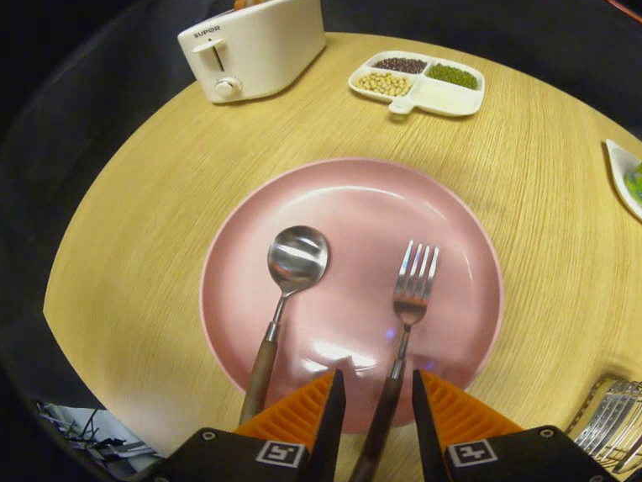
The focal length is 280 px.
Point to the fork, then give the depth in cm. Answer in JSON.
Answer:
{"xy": [412, 305], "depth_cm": 17.4}

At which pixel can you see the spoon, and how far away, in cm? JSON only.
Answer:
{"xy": [281, 304], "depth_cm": 18.1}

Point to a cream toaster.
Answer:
(253, 47)

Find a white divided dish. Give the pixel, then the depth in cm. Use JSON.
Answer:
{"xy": [418, 82], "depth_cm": 27.1}

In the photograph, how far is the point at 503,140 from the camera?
0.235 metres

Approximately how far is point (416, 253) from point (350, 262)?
0.048 m

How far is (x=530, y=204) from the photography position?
0.650 ft

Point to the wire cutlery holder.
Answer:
(629, 421)

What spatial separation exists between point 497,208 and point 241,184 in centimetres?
23.5

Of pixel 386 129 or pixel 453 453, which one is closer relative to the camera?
pixel 453 453

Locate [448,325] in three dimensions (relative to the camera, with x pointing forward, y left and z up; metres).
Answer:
(0.163, -0.084, -0.066)

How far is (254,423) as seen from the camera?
0.087 meters

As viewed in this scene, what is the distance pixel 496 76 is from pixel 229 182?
1.394 ft

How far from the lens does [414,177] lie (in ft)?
0.637

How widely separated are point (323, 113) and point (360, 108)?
4.2cm

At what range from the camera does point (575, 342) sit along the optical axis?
0.454 ft

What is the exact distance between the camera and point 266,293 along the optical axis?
0.197m

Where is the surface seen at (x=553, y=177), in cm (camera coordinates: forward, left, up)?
(20.6, -23.6, 8.7)

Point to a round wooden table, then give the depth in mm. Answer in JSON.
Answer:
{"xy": [558, 203], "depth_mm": 193}

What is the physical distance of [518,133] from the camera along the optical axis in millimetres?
237

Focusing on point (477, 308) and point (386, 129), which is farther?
point (386, 129)

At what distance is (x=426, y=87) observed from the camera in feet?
0.878

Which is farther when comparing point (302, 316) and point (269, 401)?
point (302, 316)
